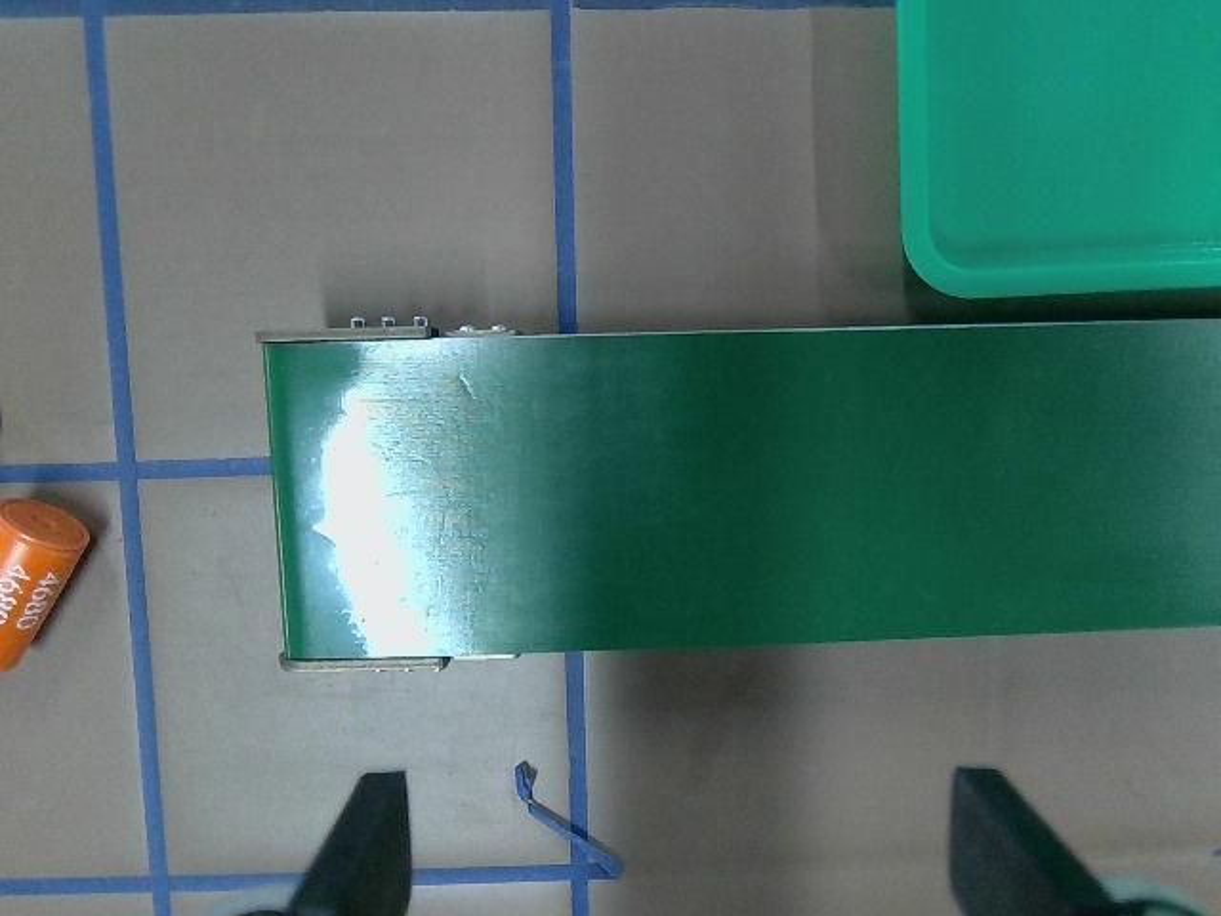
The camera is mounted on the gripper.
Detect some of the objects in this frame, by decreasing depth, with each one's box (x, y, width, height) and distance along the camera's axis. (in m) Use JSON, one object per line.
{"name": "blue tape strip", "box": [170, 864, 400, 29], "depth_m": 0.504}
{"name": "blue tape strip", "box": [0, 876, 151, 21], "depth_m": 0.500}
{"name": "blue tape strip", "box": [515, 761, 107, 119], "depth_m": 0.496}
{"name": "blue tape strip", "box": [565, 653, 26, 263], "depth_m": 0.493}
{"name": "blue tape strip", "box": [137, 456, 134, 23], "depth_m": 0.476}
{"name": "blue tape strip", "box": [0, 462, 118, 21], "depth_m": 0.475}
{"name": "green plastic tray", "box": [899, 0, 322, 298], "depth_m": 0.464}
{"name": "blue tape strip", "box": [551, 0, 27, 334], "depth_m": 0.459}
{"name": "orange pill bottle", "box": [0, 498, 90, 174], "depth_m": 0.439}

